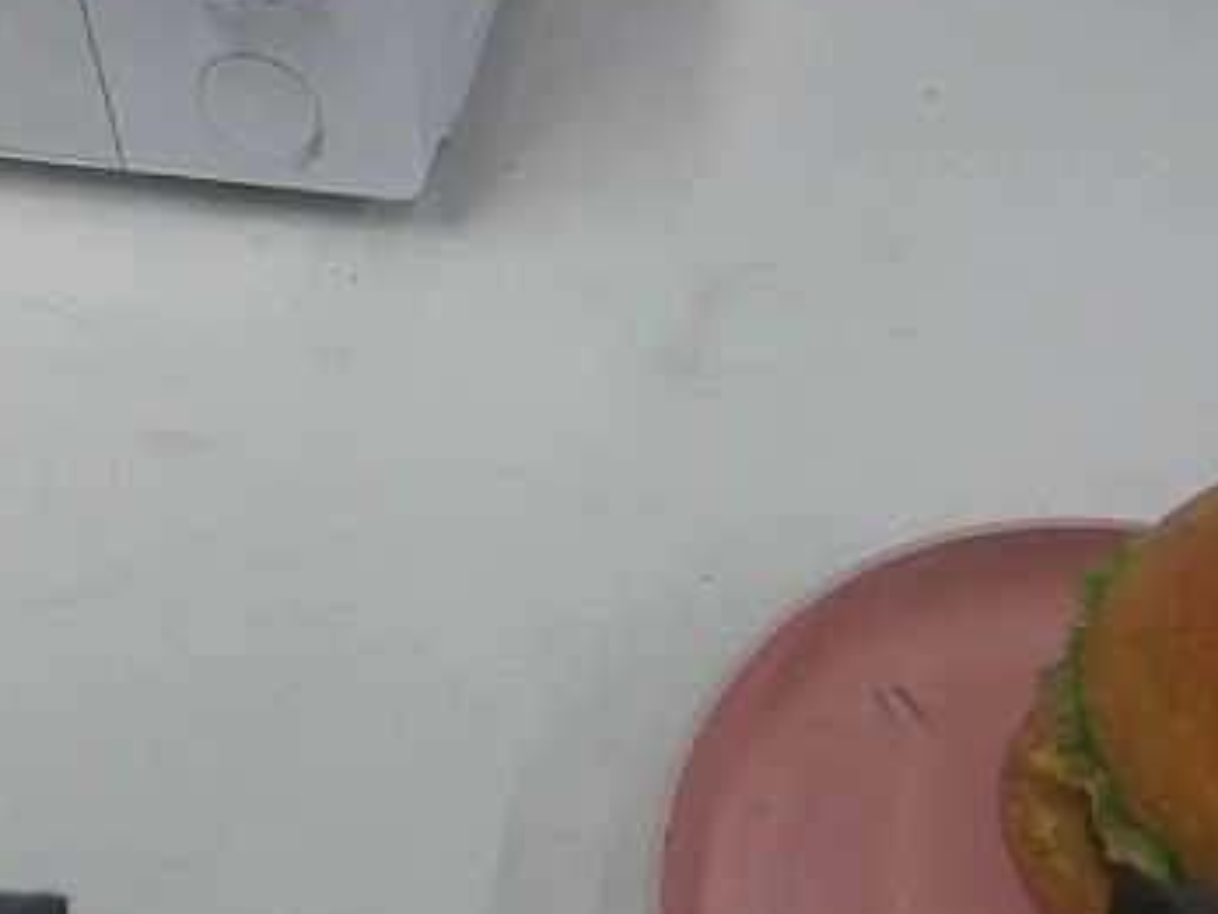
For grasp planning: is the width of the round button @ (x=257, y=103) more than 5.1 centimeters? Answer yes or no.
no
Does the round button @ (x=257, y=103) have to shift right or left so it's in the horizontal middle of the photo?
right
